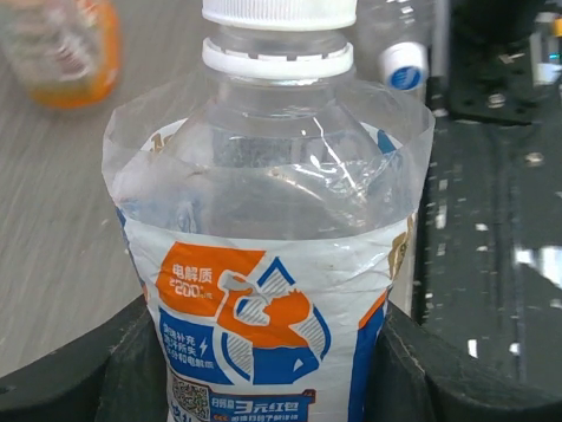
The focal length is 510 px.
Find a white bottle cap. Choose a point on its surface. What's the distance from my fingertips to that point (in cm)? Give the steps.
Where the fingertips would meet: pixel (260, 296), depth: about 14.9 cm
White bottle cap: pixel (405, 57), depth: about 36.7 cm
Forward = object depth - fingertip depth = 36.7 - 14.9 = 21.8 cm
Right of the fingertips: about 10.0 cm
Down from the fingertips: about -14.5 cm
Straight-line distance = sqrt(forward^2 + right^2 + down^2) = sqrt(21.8^2 + 10.0^2 + (-14.5)^2) = 28.0 cm
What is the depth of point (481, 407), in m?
0.06
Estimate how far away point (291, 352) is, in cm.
10.4
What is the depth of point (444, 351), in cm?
9.6
